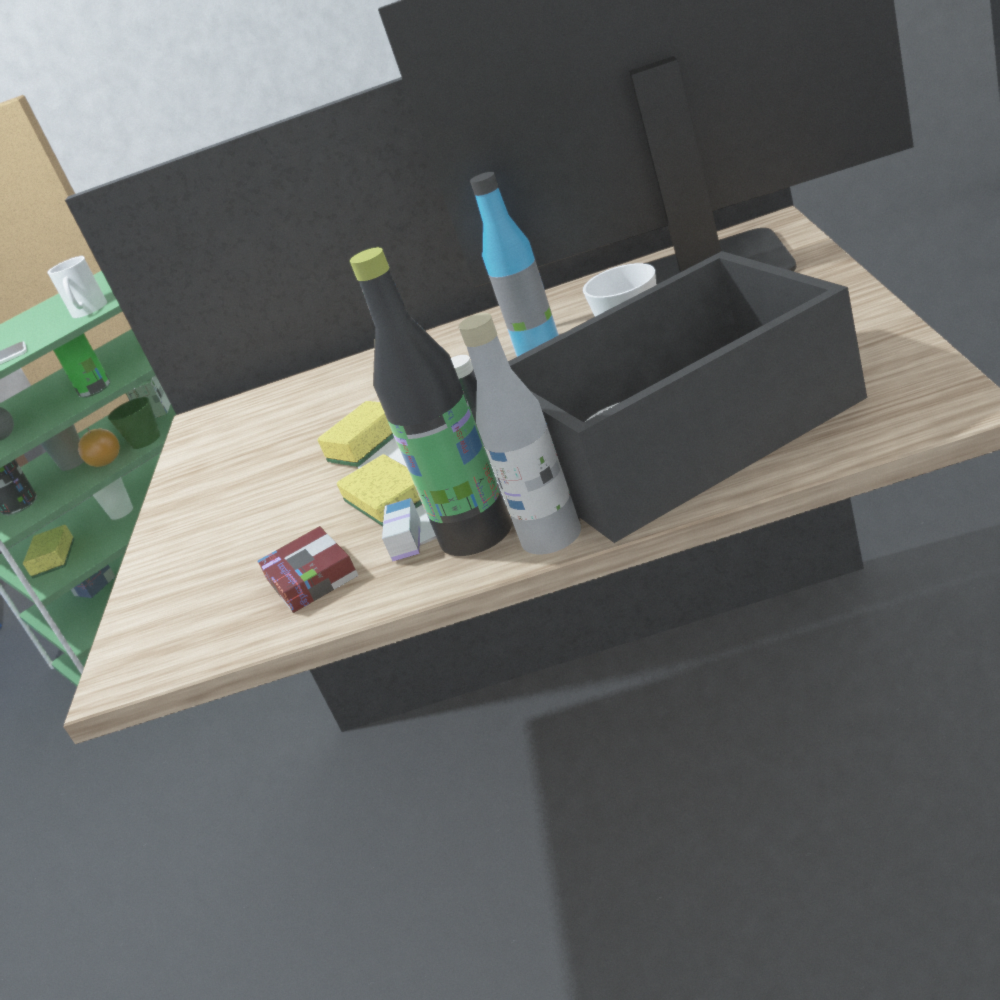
depth reading for the sponge located at <378, 487>: 125 cm
depth reading for the box located at <307, 568>: 116 cm
depth reading for the bottle located at <431, 420>: 105 cm
depth reading for pixel <676, 455>: 106 cm
depth reading for pixel <754, 408>: 108 cm
